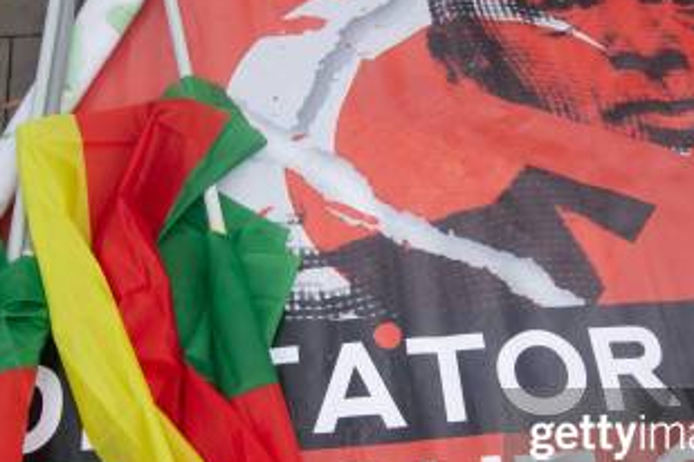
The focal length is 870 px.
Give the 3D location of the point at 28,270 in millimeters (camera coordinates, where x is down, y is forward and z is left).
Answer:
(48, 1043, 376)

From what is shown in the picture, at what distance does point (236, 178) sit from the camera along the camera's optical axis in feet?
4.05

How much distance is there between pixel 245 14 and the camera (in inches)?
54.8

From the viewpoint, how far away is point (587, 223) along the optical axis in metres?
1.22

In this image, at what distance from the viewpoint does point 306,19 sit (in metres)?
1.39

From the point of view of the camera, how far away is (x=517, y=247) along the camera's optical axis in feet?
3.92

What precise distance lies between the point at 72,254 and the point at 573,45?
0.82 m

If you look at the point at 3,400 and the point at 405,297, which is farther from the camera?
the point at 405,297

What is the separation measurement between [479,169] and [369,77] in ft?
0.74

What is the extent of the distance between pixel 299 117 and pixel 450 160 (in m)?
0.23

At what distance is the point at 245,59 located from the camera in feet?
4.42

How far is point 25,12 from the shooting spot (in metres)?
1.47

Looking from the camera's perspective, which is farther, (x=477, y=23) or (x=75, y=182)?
(x=477, y=23)

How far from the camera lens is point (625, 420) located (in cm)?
107

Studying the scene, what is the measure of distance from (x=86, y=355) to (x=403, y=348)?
0.39 meters

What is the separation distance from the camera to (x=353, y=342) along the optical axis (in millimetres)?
1107

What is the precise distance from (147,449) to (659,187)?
31.4 inches

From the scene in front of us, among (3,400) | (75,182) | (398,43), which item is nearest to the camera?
(3,400)

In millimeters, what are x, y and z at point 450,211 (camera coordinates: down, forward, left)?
(-26, 1222, -145)

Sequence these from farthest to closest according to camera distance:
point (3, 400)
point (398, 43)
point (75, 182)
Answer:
point (398, 43), point (75, 182), point (3, 400)

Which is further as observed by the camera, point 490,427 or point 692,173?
point 692,173

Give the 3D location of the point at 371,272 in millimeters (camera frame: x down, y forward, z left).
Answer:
(56, 1163, -34)

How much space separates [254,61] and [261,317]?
0.45 meters
